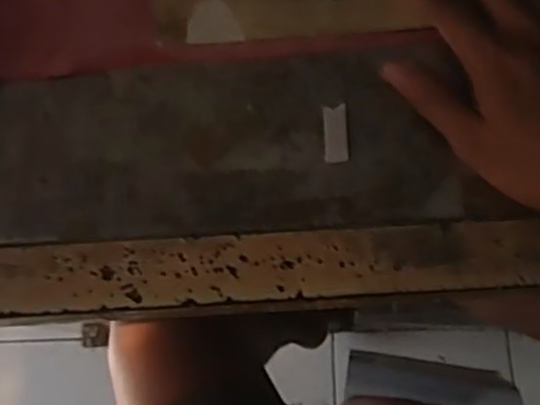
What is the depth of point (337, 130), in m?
0.365
